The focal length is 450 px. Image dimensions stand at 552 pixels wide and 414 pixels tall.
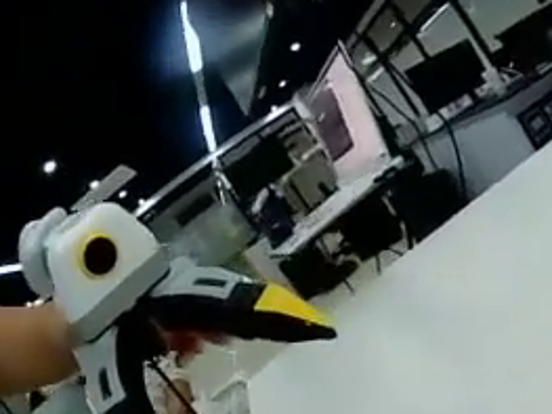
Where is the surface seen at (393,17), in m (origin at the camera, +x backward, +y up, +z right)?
(-4.082, 1.922, 1.056)

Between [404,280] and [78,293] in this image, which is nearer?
[78,293]

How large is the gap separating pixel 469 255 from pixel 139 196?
4.546 metres

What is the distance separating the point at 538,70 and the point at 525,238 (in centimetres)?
196.1

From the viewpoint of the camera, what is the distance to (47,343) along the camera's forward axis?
1.075 feet

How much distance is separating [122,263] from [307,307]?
0.119m

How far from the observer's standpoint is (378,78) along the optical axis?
14.293 ft

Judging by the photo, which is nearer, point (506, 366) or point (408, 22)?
point (506, 366)

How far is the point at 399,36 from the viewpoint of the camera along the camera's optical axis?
414.1cm

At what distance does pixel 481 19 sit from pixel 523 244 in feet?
11.649

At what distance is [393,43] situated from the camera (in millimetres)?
4231

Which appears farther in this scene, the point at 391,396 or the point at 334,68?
the point at 334,68

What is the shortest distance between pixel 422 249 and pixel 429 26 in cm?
376.9

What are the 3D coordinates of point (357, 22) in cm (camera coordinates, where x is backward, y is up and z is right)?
(-430.2, 193.1, 73.8)

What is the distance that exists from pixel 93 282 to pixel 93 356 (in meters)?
0.044

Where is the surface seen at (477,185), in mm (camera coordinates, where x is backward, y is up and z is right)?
(-2209, 129, 1068)

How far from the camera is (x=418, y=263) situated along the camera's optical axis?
0.594 m

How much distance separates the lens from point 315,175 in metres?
3.630

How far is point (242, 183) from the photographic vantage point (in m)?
3.426

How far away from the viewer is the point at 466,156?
2.171m

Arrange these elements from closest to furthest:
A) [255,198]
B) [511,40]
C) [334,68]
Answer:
[334,68], [511,40], [255,198]

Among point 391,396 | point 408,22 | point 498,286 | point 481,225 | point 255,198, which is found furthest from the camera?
point 408,22

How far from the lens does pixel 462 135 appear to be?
6.977ft
